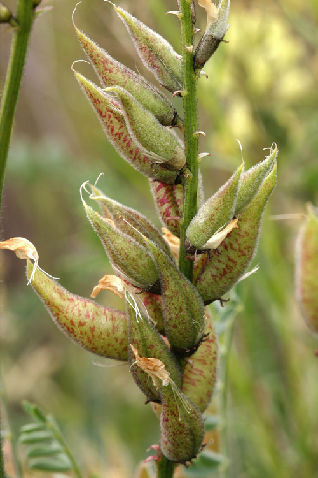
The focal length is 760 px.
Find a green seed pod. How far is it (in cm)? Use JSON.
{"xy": [235, 248], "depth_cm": 10.1}
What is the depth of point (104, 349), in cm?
10.4
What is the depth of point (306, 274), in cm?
13.5
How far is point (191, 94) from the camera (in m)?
0.097
